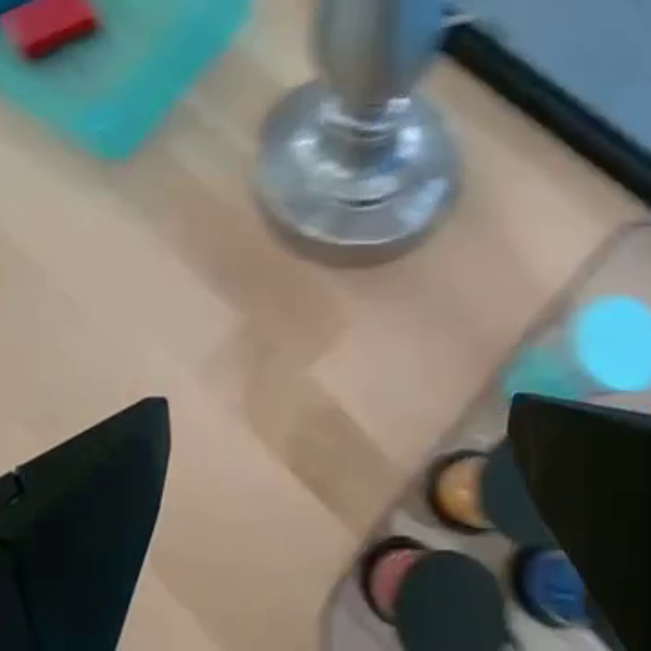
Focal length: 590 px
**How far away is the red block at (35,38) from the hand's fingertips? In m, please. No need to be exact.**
Approximately 0.42m

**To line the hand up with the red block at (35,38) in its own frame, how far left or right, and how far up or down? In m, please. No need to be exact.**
0.19m to the left; 0.10m up

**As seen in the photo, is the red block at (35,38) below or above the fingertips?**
Above

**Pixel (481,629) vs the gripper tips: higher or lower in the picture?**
Lower

